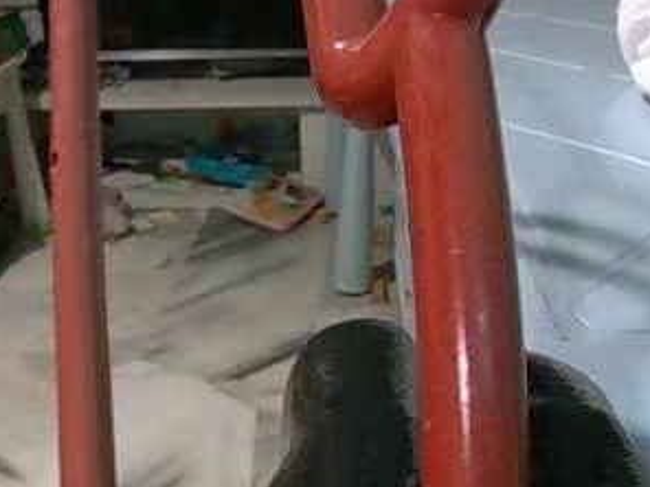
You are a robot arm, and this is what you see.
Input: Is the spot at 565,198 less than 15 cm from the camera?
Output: No.
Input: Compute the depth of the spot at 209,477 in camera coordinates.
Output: Close to 124.1 cm.
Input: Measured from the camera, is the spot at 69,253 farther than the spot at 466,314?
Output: Yes.
